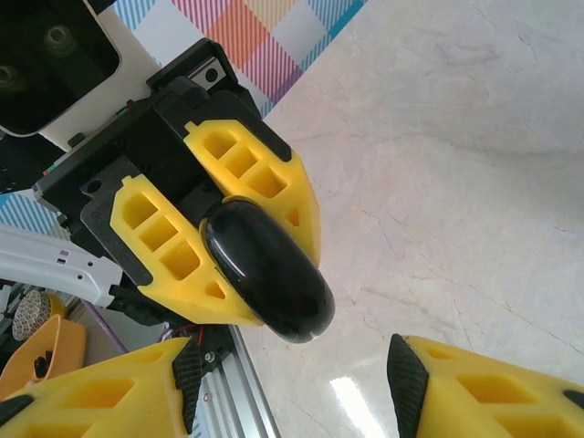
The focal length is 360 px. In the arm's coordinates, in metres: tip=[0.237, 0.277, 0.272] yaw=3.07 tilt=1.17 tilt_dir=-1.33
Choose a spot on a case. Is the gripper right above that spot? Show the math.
Case: at (268, 272)
Spot straight below the gripper: (498, 427)
Offset right in the picture ≈ 0.000 m
Offset up in the picture ≈ 0.019 m
Picture right, in the arm's axes = (cos(yaw), sin(yaw)) = (cos(3.07), sin(3.07)) = (-0.997, 0.072)
Picture up, in the arm's axes = (-sin(yaw), cos(yaw)) = (-0.072, -0.997)
Move = offset right × picture right + offset up × picture up = 0.000 × (-0.997, 0.072) + 0.019 × (-0.072, -0.997) = (-0.001, -0.019) m
Target = tip + move = (0.237, 0.277) + (-0.001, -0.019) = (0.236, 0.258) m
Distance to move = √((-0.001)² + (-0.019)²) = 0.019 m
Lined up (within 0.02 m)? 0.019 < 0.02, so yes
